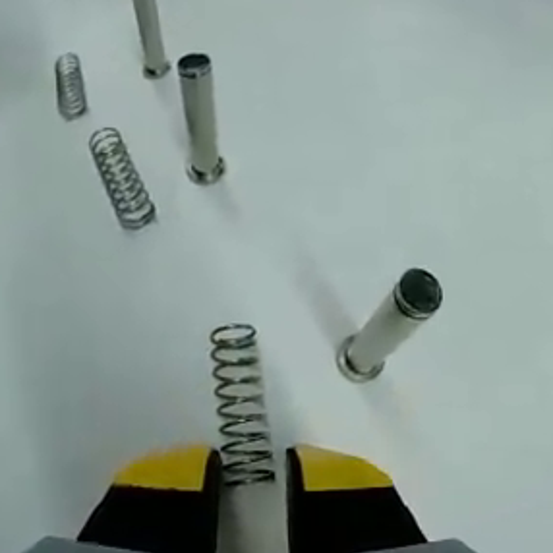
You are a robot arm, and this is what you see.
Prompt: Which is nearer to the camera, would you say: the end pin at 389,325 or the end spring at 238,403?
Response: The end pin is the nearer one.

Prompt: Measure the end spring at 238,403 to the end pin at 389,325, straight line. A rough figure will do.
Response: My estimate is 2 in.

